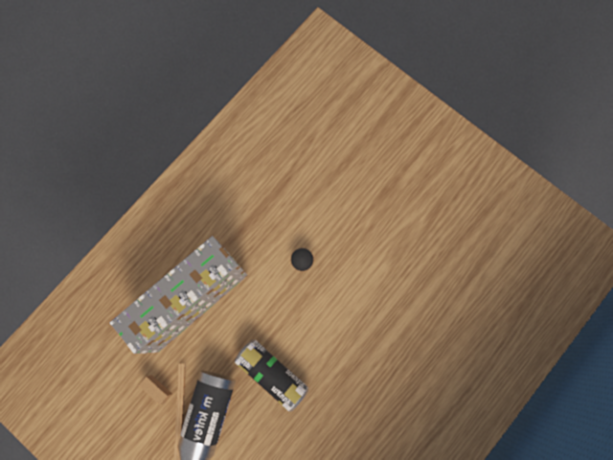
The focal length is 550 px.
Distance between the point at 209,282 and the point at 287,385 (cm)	22.7
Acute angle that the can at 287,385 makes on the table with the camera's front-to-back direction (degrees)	46
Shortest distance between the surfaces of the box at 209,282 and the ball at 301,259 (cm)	8.4
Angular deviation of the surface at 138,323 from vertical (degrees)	90
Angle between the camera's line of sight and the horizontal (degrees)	79
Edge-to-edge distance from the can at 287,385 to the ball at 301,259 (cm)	14.5
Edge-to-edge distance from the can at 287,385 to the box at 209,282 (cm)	9.7
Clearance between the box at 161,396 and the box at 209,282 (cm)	4.2
